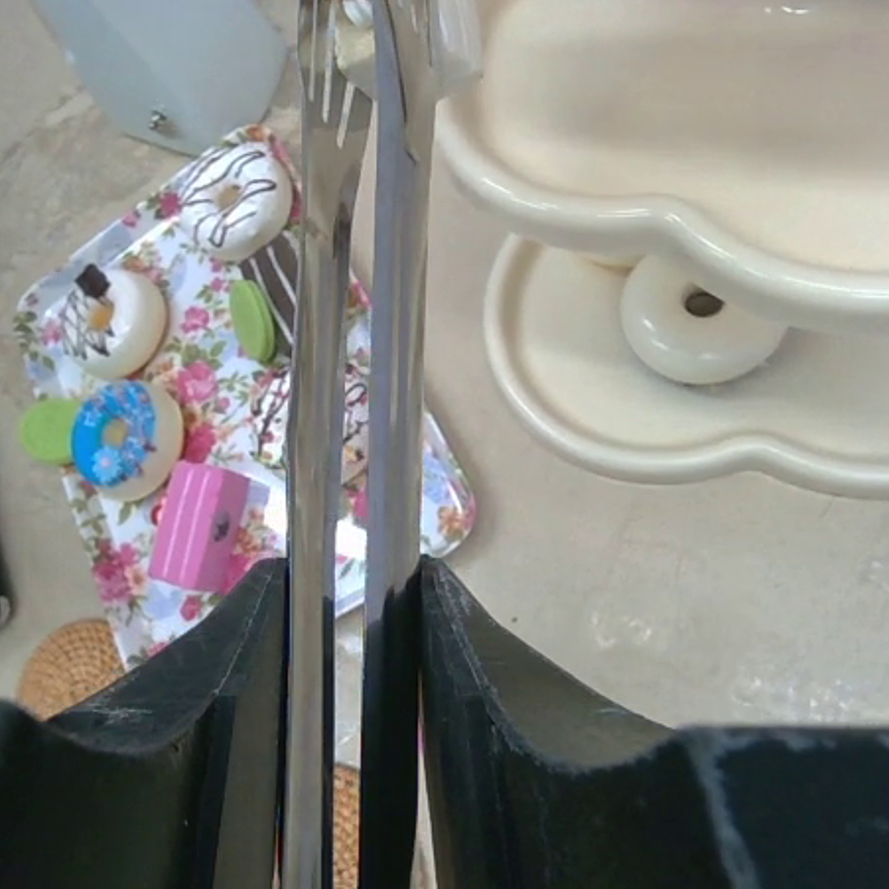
### Give me the width of the pink cake, please. Use m.
0.041 metres

### Roughly how long would you say the pink cake is in m?
0.065 metres

### Distance, the blue donut located at <105, 464> to the pink cake located at <207, 497> in m?
0.066 metres

